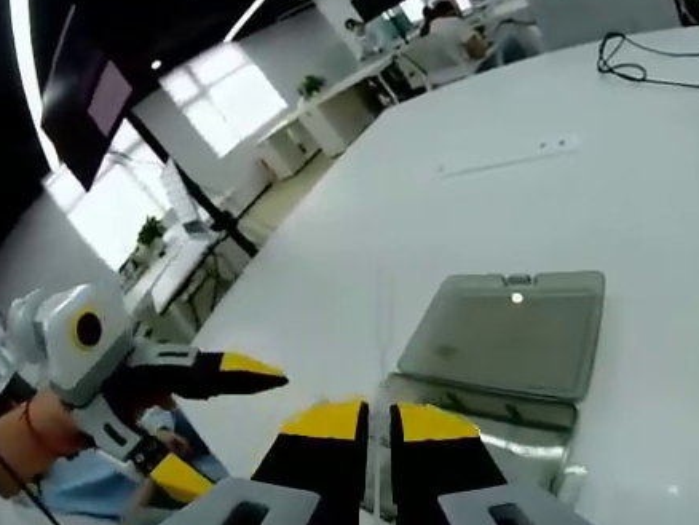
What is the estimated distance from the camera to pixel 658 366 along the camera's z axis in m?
0.163

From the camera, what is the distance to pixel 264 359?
0.504 meters

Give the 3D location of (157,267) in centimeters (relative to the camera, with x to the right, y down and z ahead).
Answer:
(-147.0, 4.6, 228.1)

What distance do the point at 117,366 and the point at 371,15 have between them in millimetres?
4098

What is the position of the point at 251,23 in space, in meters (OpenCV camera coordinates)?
(-1.873, -4.246, 4.770)

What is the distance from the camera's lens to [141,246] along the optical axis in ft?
9.453

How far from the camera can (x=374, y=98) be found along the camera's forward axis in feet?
13.642

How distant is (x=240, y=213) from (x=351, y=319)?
4.972 m

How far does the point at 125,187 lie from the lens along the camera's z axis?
3.950m

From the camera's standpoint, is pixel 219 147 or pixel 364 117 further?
pixel 219 147

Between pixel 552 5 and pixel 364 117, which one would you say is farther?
pixel 364 117

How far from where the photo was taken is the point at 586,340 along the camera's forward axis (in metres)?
0.201

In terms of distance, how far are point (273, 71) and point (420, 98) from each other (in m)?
5.256

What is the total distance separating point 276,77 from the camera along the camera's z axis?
5.248m

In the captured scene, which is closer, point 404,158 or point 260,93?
point 404,158

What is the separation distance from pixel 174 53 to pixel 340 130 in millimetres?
3144

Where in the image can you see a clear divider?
(382, 339)

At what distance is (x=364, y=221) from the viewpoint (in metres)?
0.630
